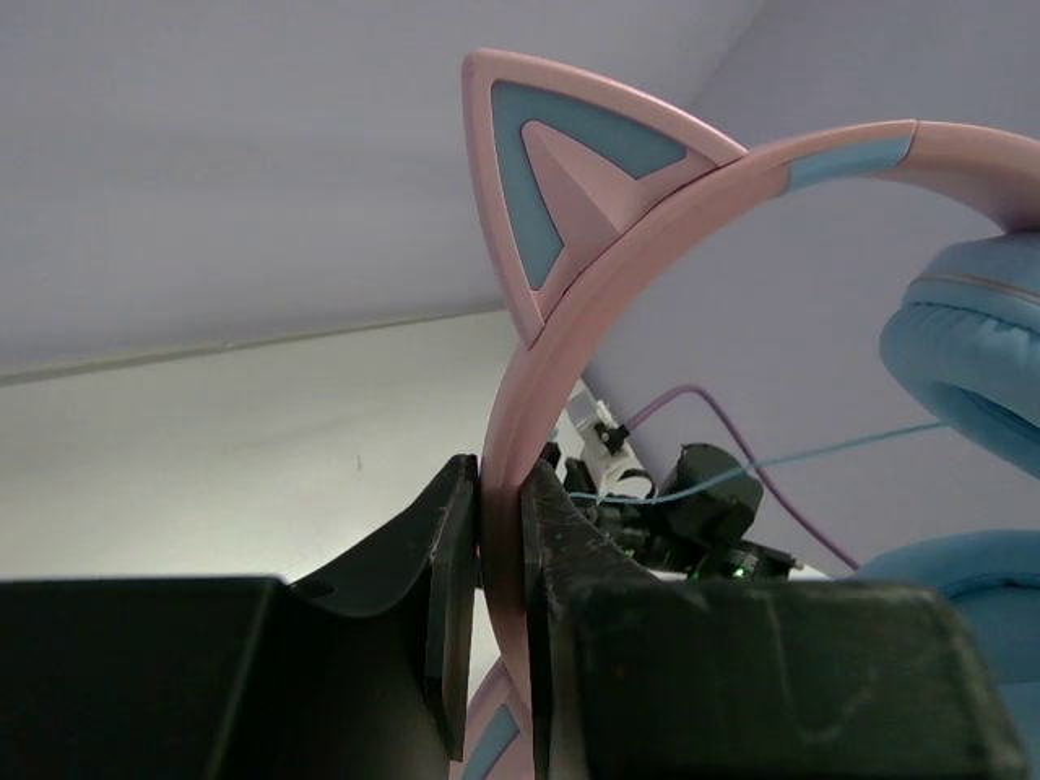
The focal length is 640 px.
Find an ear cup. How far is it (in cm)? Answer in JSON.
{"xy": [962, 340], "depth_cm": 13.4}
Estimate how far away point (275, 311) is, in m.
0.774
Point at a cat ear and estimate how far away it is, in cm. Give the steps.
Position in the image: (576, 153)
Edge pixels: (466, 57), (623, 233)
Apparent size = sqrt((623 - 466)^2 + (233 - 57)^2) = 236 px
Actual size: about 4.3 cm
Distance from the camera = focal length * actual size / apparent size = 640 * 4.3 / 236 = 11.7 cm
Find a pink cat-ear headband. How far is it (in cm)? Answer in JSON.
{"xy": [602, 182], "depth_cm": 11.9}
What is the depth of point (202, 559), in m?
0.608
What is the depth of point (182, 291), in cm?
66.1
